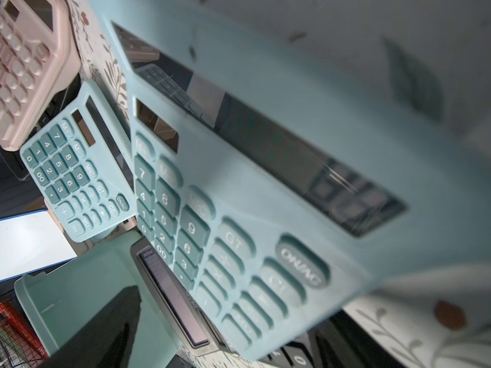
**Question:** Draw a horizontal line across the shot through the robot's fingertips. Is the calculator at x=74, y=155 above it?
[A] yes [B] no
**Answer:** A

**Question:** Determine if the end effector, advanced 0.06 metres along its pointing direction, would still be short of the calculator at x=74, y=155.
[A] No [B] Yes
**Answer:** B

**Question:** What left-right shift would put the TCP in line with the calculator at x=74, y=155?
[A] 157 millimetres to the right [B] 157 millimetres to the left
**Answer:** B

